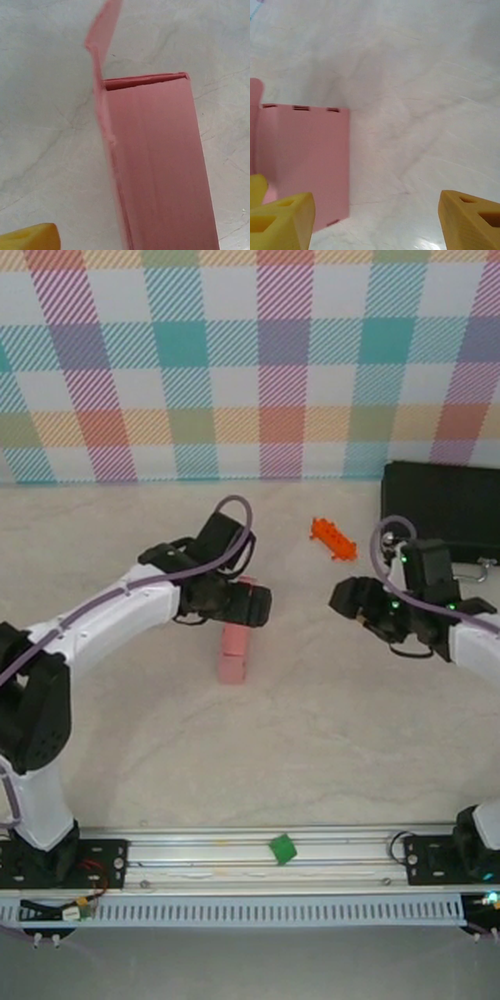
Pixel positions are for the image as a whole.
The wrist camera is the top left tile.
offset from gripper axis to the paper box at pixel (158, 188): left: 0mm and up: 15mm
